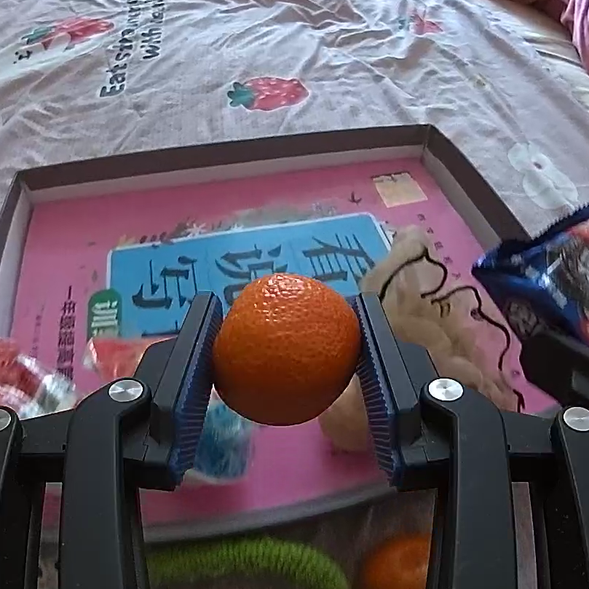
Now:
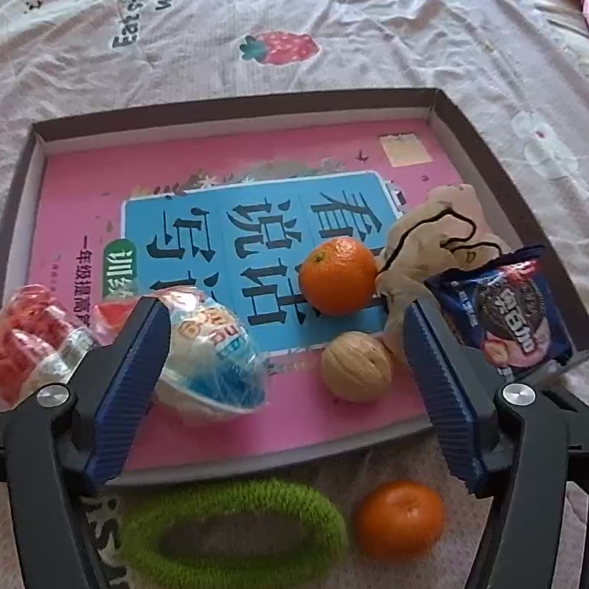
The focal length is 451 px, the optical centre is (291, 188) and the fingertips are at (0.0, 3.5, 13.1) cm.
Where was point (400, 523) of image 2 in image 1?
[408, 578]
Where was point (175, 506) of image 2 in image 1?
[160, 566]
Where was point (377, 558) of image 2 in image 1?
out of view
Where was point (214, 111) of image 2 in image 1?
[202, 156]
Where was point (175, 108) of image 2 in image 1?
[163, 154]
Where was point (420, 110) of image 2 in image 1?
[413, 148]
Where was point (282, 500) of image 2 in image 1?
[276, 560]
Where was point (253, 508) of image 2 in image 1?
[245, 568]
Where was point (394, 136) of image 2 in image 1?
[387, 176]
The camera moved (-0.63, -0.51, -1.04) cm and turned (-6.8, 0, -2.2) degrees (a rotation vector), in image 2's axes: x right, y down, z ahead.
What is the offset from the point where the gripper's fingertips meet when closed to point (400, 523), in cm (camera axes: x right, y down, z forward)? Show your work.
Match in image 1: (408, 578)
Lens distortion: too large to triangulate
Estimated depth ≈ 13.9 cm
Right of the camera ≈ 4.4 cm
Down from the camera ≈ 13.3 cm
Offset = (right, down, depth) - fingertips = (4.4, 13.3, 13.9) - (0.0, 3.5, 13.1) = (4.4, 9.8, 0.8) cm
Would closing now pinch that exact spot? no
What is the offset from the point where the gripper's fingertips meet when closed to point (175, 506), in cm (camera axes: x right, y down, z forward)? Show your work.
Match in image 1: (160, 566)
Lens distortion: too large to triangulate
Estimated depth ≈ 13.7 cm
Right of the camera ≈ -4.4 cm
Down from the camera ≈ 12.2 cm
Offset = (right, down, depth) - fingertips = (-4.4, 12.2, 13.7) - (0.0, 3.5, 13.1) = (-4.4, 8.7, 0.6) cm
Would closing now pinch that exact spot? no
